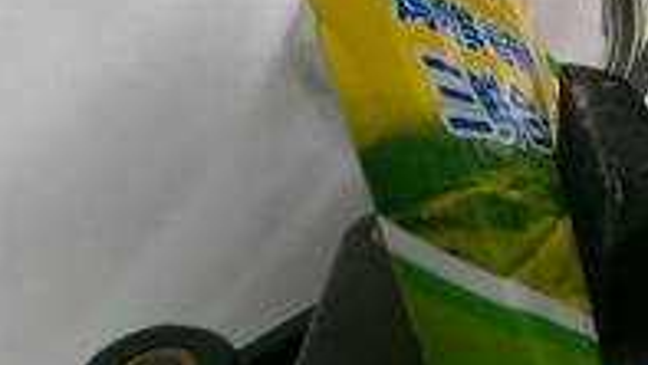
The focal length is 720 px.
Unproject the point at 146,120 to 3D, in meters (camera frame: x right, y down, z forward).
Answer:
(-0.050, -0.019, 0.221)

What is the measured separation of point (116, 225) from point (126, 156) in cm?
2.0

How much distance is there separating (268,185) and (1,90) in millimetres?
78

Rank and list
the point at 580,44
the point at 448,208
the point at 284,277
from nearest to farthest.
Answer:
the point at 448,208
the point at 580,44
the point at 284,277

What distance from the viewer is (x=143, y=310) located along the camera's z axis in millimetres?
232

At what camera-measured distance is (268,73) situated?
0.753 ft

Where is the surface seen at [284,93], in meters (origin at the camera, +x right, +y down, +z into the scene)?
(-0.012, -0.029, 0.232)

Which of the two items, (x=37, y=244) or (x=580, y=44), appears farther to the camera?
(x=37, y=244)

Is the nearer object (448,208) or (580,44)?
(448,208)

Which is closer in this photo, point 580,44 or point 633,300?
point 633,300

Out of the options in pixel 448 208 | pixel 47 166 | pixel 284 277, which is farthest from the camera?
pixel 284 277

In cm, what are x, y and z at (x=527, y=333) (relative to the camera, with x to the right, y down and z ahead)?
(1.7, 1.3, 5.9)

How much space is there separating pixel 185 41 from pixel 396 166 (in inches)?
6.71

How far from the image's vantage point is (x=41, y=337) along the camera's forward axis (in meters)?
0.22

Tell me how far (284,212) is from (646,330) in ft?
0.56

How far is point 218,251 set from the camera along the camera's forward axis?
0.777 ft

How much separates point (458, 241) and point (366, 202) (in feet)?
0.63

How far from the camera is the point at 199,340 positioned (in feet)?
0.23

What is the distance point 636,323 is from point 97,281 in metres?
0.18

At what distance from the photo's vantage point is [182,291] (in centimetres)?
23.5

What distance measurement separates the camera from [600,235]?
76 millimetres

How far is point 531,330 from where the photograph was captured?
0.196ft

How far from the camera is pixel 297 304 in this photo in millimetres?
250
